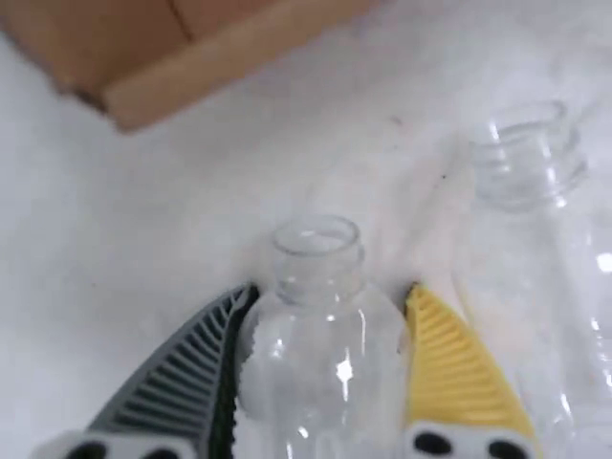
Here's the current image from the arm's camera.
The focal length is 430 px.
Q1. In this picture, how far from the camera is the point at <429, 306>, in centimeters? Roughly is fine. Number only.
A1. 14

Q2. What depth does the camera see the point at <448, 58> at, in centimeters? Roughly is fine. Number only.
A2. 12

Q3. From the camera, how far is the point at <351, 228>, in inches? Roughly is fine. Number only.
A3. 6

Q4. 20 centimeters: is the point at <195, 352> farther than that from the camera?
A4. no

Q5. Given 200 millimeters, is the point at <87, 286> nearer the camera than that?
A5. yes

